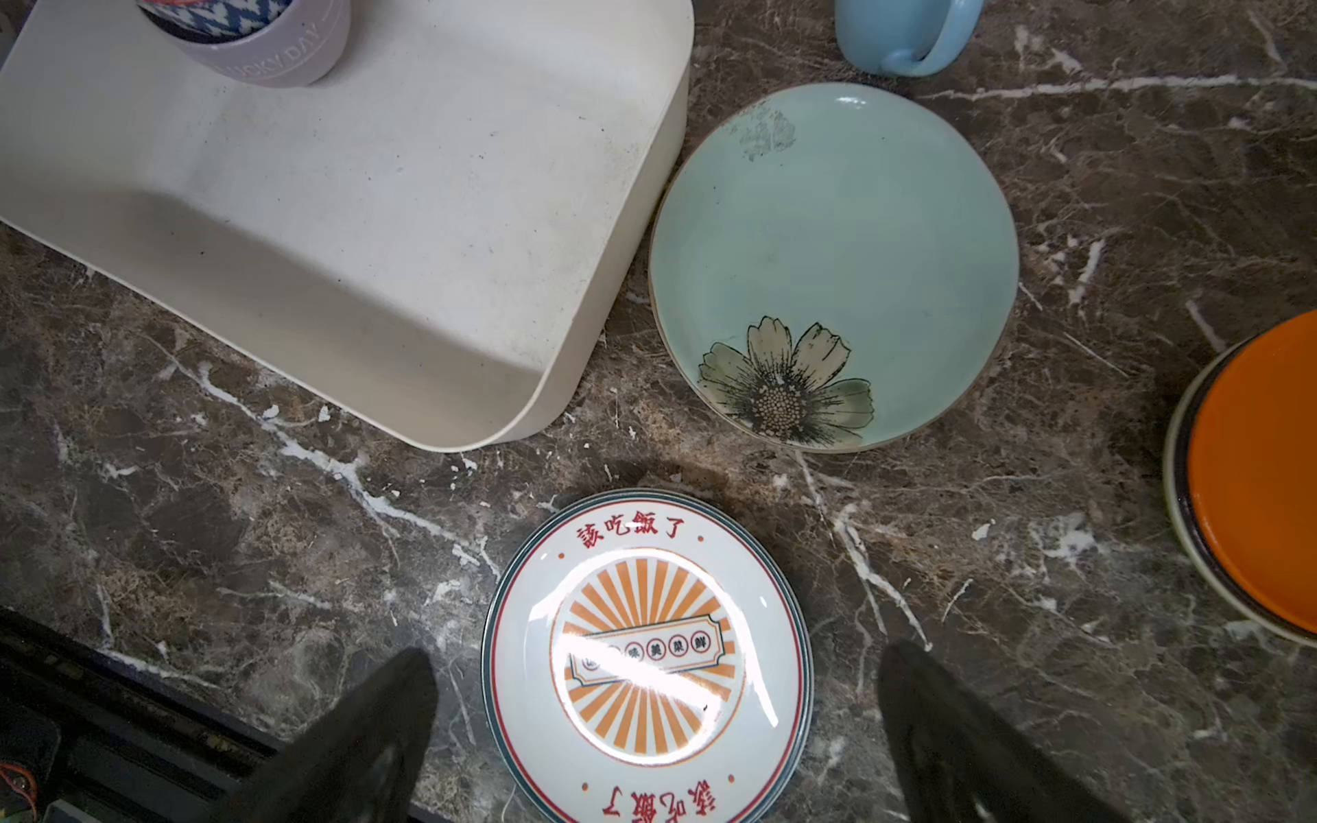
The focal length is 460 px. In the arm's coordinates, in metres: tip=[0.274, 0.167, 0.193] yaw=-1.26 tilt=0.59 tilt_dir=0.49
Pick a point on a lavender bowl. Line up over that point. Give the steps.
Lavender bowl: pixel (272, 60)
Where the gripper would land: (689, 539)
Error right in the picture ≈ -0.246 m
Error up in the picture ≈ 0.266 m
Picture right, in the arm's axes = (cos(yaw), sin(yaw)) = (cos(-1.26), sin(-1.26)) = (0.306, -0.952)
Picture up, in the arm's axes = (-sin(yaw), cos(yaw)) = (0.952, 0.306)
Move = error right × picture right + error up × picture up = -0.246 × (0.306, -0.952) + 0.266 × (0.952, 0.306) = (0.178, 0.316) m
Target = tip + move = (0.274, 0.167) + (0.178, 0.316) = (0.452, 0.483) m
Length of the move = √(0.178² + 0.316²) = 0.363 m
Lined up before the move (within 0.02 m)? 0.363 ≥ 0.02, so no
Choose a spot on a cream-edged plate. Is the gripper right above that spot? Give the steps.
Cream-edged plate: pixel (1174, 498)
Where the gripper would land: (689, 539)
Error right in the picture ≈ 0.246 m
Error up in the picture ≈ 0.023 m
Picture right, in the arm's axes = (cos(yaw), sin(yaw)) = (cos(-1.26), sin(-1.26)) = (0.306, -0.952)
Picture up, in the arm's axes = (-sin(yaw), cos(yaw)) = (0.952, 0.306)
Move = error right × picture right + error up × picture up = 0.246 × (0.306, -0.952) + 0.023 × (0.952, 0.306) = (0.097, -0.227) m
Target = tip + move = (0.274, 0.167) + (0.097, -0.227) = (0.371, -0.060) m
Length of the move = √(0.097² + (-0.227)²) = 0.247 m
Lined up (within 0.02 m)? 0.247 ≥ 0.02, so no
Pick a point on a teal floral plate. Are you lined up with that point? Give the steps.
Teal floral plate: pixel (835, 234)
Where the gripper would land: (689, 539)
Error right in the picture ≈ 0.088 m
Error up in the picture ≈ 0.166 m
Picture right, in the arm's axes = (cos(yaw), sin(yaw)) = (cos(-1.26), sin(-1.26)) = (0.306, -0.952)
Picture up, in the arm's axes = (-sin(yaw), cos(yaw)) = (0.952, 0.306)
Move = error right × picture right + error up × picture up = 0.088 × (0.306, -0.952) + 0.166 × (0.952, 0.306) = (0.185, -0.033) m
Target = tip + move = (0.274, 0.167) + (0.185, -0.033) = (0.459, 0.134) m
Length of the move = √(0.185² + (-0.033)²) = 0.188 m
Lined up (within 0.02 m)? 0.188 ≥ 0.02, so no
